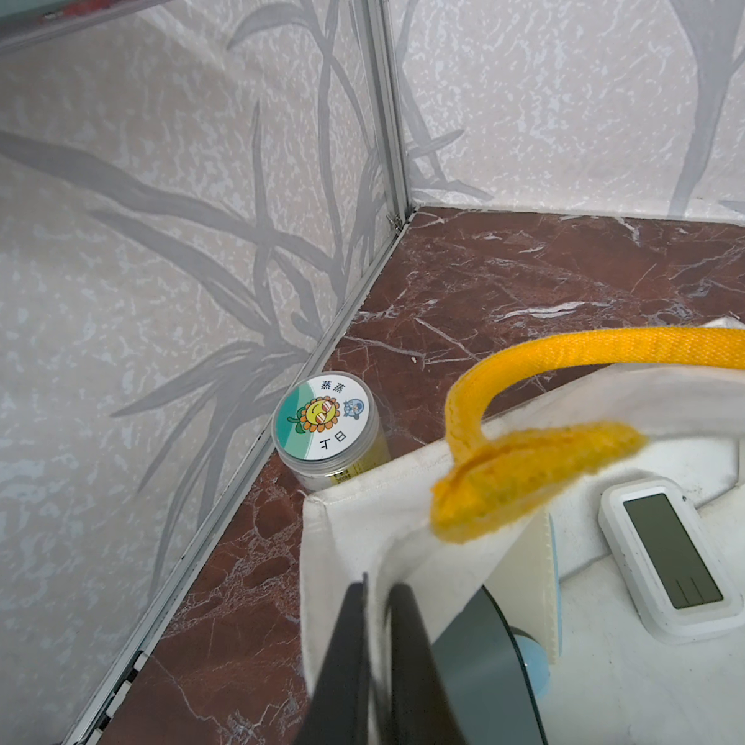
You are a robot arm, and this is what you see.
Relative to the sunflower-lidded jar, is the white digital clock on the left or the right in the image? right
relative to the white digital clock, is the sunflower-lidded jar down or up in the photo up
Does the white digital clock have a width above 9.1 cm? Yes or no? No
